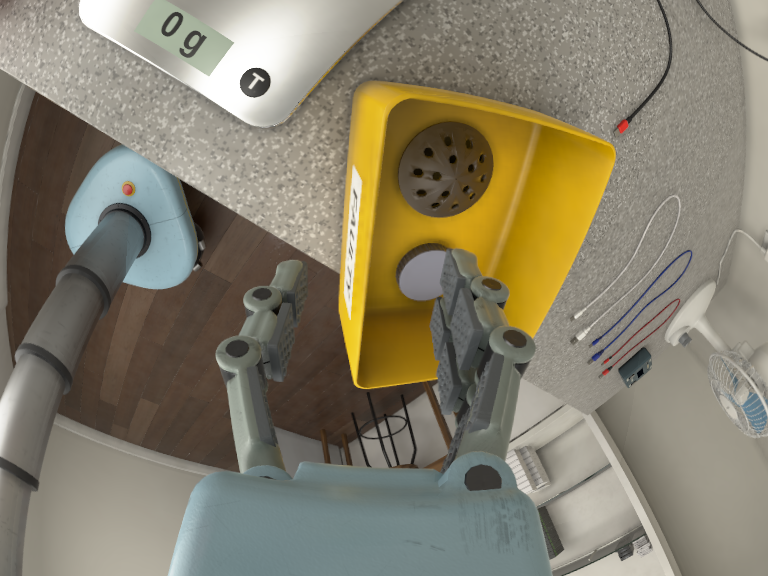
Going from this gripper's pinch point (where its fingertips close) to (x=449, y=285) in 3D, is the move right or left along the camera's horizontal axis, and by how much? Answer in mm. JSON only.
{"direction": "right", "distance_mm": 31}

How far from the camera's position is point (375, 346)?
0.892 ft

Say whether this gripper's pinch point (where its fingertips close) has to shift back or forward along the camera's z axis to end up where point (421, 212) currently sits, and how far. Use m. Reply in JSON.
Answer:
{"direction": "forward", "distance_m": 0.100}

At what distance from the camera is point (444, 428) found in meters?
1.52

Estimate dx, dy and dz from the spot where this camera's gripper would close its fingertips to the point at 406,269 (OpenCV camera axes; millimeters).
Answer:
(23, -17, 120)

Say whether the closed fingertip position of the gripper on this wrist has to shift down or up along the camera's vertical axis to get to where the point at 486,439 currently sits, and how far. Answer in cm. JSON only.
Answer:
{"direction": "down", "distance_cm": 3.2}

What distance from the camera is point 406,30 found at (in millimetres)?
162

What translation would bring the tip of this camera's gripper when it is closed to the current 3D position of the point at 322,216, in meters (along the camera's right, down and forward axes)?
(-0.040, -0.055, 0.089)

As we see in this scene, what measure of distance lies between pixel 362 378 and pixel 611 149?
0.23 m

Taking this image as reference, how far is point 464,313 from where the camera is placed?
105 millimetres

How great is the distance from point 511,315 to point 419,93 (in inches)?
8.55

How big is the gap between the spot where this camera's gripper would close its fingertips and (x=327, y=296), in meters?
1.35

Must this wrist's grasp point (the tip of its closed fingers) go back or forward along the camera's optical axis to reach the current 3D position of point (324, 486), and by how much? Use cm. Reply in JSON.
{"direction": "back", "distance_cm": 9.4}

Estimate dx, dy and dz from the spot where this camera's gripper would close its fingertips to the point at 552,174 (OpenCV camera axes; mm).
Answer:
(131, -87, 69)

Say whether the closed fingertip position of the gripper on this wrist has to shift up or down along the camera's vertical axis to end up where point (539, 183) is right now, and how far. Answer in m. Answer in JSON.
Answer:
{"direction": "up", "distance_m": 0.084}

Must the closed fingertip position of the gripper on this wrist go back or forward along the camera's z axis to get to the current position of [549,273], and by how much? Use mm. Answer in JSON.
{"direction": "forward", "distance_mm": 84}

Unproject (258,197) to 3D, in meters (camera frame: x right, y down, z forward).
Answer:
(-0.088, -0.063, 0.213)

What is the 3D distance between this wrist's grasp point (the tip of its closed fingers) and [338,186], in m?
0.11

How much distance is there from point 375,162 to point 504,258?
0.19 meters

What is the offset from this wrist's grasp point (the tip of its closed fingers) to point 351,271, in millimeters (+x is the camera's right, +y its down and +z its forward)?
(-16, -13, 62)
